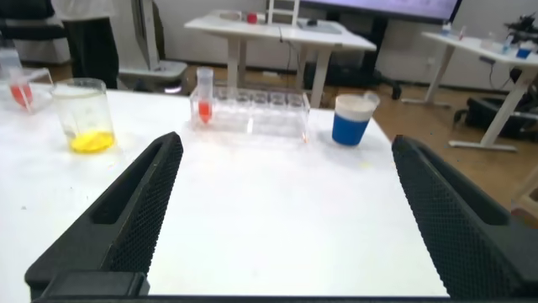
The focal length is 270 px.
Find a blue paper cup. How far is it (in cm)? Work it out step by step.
Position in the image: (356, 108)
Edge pixels: (353, 146), (358, 95)
Size in the image = √((358 - 353)² + (146 - 95)²) = 51 px
Real size ≈ 10.7 cm
Distance = focal length · real size / size in the image = 270 · 10.7 / 51 = 56.6 cm
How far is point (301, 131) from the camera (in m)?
0.59
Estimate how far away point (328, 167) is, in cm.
50.8
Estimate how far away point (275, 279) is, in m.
0.31
